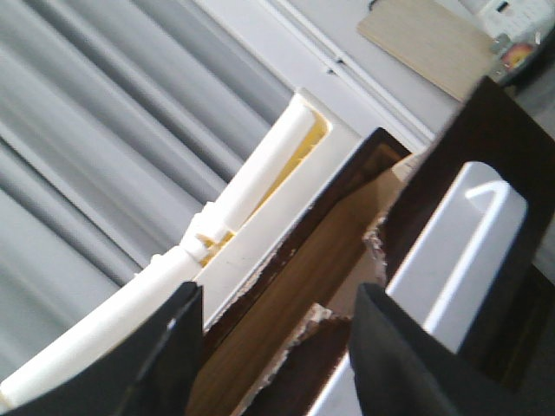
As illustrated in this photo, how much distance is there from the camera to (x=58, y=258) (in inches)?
29.30

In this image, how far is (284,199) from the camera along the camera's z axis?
12.73 inches

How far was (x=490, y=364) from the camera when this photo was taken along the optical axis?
328 mm

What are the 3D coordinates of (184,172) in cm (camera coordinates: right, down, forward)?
(-19.5, -3.9, 89.0)

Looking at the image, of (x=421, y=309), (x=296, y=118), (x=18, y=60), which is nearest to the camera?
(x=421, y=309)

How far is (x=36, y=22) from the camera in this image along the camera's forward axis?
0.88 m

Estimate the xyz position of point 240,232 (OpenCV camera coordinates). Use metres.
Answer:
(-0.027, 0.030, 0.306)

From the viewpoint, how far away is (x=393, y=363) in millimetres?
83

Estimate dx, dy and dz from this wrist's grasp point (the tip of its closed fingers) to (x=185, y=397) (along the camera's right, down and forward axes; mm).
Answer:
(-20, 13, -20)

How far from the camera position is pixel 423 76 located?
3.597 ft

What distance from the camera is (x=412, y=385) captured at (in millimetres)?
73

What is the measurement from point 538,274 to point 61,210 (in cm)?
72.1

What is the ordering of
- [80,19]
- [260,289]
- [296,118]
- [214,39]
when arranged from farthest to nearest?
[214,39] → [80,19] → [296,118] → [260,289]

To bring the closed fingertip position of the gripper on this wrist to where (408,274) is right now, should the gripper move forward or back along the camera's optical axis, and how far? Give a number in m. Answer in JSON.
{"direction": "forward", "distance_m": 0.079}

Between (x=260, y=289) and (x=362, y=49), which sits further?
(x=362, y=49)

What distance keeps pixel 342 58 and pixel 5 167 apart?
762 mm

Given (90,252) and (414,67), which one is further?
(414,67)

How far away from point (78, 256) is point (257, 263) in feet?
1.85

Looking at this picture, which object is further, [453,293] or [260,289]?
[260,289]

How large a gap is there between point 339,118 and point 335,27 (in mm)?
812

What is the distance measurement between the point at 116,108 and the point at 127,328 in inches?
27.79

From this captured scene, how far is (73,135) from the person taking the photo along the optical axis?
2.725 feet

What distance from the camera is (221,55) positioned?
1.03 metres

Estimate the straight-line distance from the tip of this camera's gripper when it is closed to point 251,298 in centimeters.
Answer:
17.7

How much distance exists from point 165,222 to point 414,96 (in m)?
0.69

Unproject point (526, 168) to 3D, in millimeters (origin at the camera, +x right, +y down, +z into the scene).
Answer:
(142, -13, 246)

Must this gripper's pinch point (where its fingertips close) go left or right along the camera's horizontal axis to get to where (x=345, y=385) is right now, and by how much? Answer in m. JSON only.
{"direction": "right", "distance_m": 0.028}
